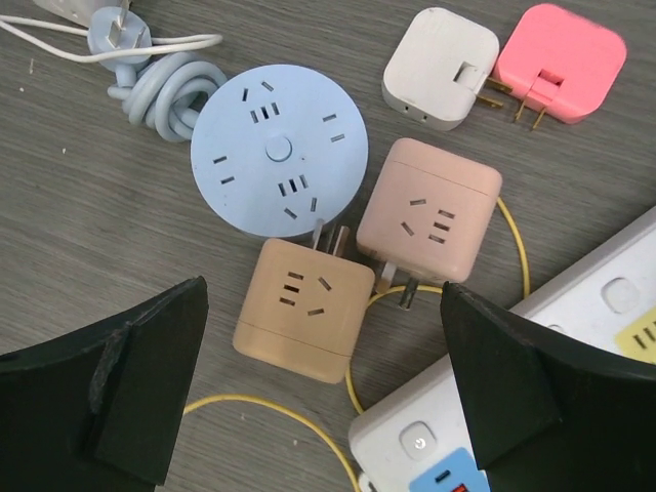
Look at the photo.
The white power strip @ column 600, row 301 is the target. Which way does the small white adapter @ column 441, row 66 have to move in the image to reach it, right or left?

right

In the camera's frame, what displacement brings the plug @ column 303, row 308 to where the small white adapter @ column 441, row 66 is? Give left/right, up/down and forward/back. [centimetres] No need to be exact. Use signs: + is right and up and forward.

(+8, +14, +5)

In which horizontal direction in the image should the gripper be moved to line up with the pink adapter @ column 561, row 60?

right

To land on the white power strip, should the small white adapter @ column 441, row 66 move up or down on screen?

down

Does moving the gripper forward 1 cm result in the fingertips passing the white power strip?

No.

Compared to the pink adapter @ column 561, row 60, which way vertically is the white power strip in the image, down or up?

down

